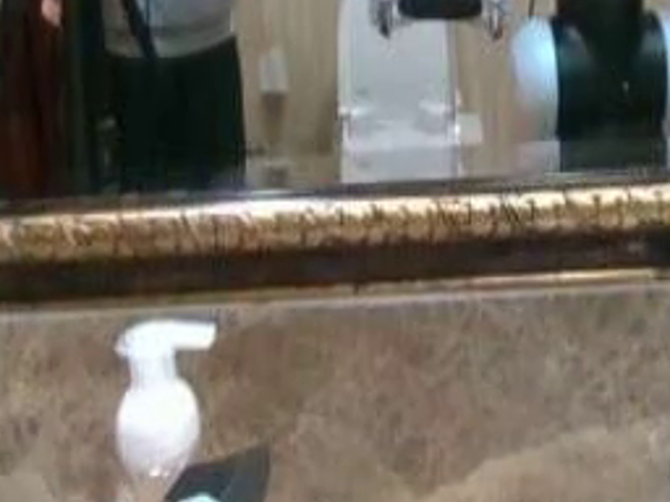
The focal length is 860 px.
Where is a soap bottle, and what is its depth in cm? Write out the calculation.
Location: (160, 430)
Endpoints: (119, 417), (200, 417)
Size in pixels = 200 − 119 = 81 px
True size ≈ 3.6 cm
Depth = focal length × true size / size in pixels = 860 × 3.6 / 81 = 38.2 cm
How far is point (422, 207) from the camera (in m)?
0.460
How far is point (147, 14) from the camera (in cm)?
144.8
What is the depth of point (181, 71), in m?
1.478
